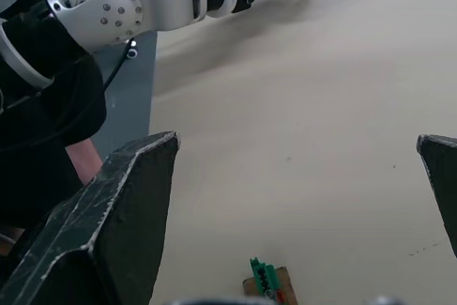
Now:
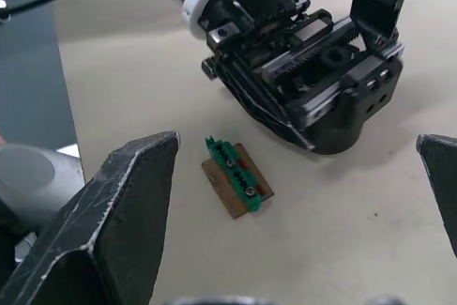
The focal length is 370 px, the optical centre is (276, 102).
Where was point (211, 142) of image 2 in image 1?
[255, 263]
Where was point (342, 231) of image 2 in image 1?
out of view
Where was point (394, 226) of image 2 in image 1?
out of view
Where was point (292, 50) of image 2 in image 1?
moved
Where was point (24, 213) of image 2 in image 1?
hidden
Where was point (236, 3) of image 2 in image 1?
moved
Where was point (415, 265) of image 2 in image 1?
out of view
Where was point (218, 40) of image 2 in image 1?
moved
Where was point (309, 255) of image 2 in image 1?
out of view
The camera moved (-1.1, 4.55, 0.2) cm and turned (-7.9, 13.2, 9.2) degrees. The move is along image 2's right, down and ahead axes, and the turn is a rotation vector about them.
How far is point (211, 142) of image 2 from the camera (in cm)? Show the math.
Match in image 1: (255, 263)
Lens distortion: small
Corrected for the turn = (255, 263) rotated by (7.9, -13.2, -9.2) degrees = (192, 217)
Shift in y = 217 − 142 = 75 px
Pixels from centre = 217 − 102 = 115 px
Depth = (focal length × move down − pixels from centre × move ahead) / shift = (370 × 4.55 − 115 × 0.2) / 75 = (1683.5 − 23) / 75 = 1660.5 / 75 = 22.1 cm
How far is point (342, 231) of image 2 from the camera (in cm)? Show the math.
Match in image 1: out of view, so can't triangulate
Estimated depth ≈ 18.9 cm
